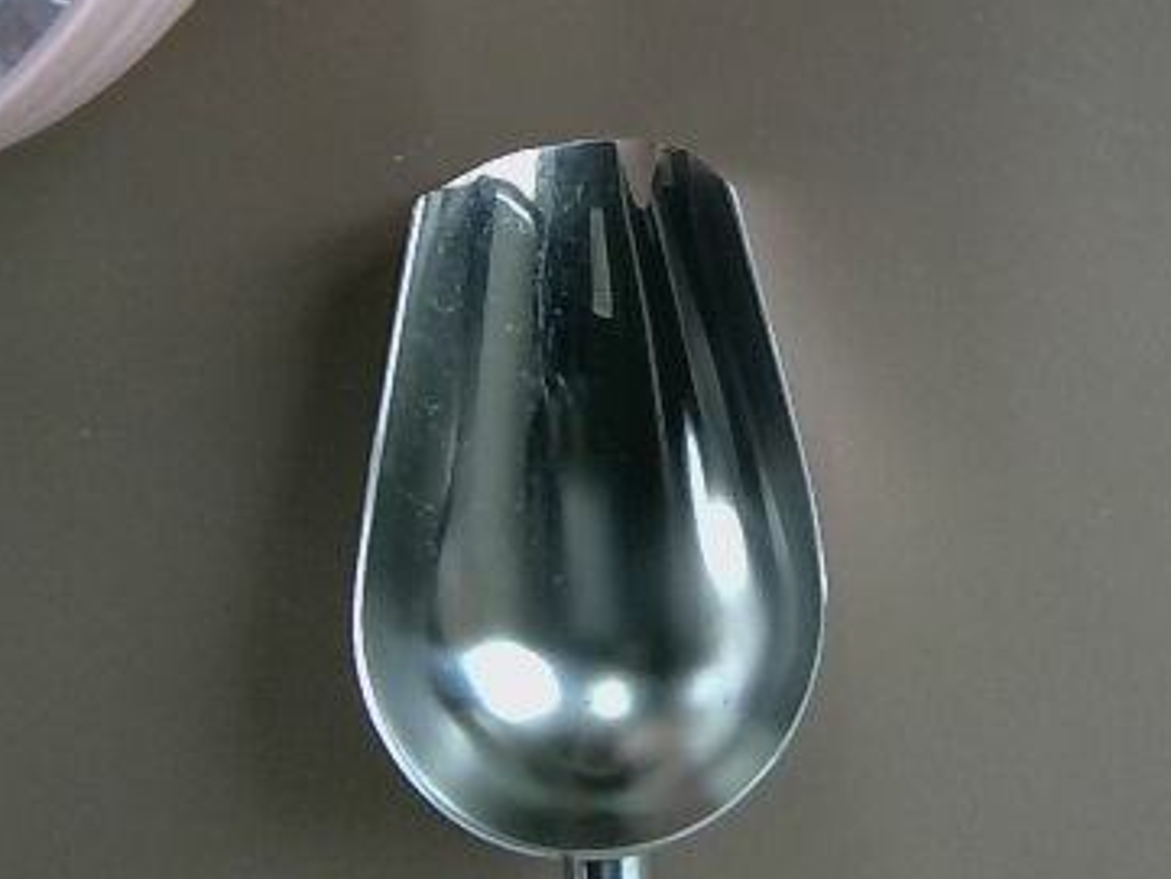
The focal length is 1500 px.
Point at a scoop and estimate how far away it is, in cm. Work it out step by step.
Position in the image: (588, 588)
Edges: (355, 614), (822, 614)
Size in pixels = 822 - 355 = 467 px
Physical size ≈ 9.8 cm
Depth = focal length × physical size / size in pixels = 1500 × 9.8 / 467 = 31.5 cm
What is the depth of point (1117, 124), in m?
0.333
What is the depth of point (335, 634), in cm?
35.4
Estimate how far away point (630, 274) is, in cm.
32.6
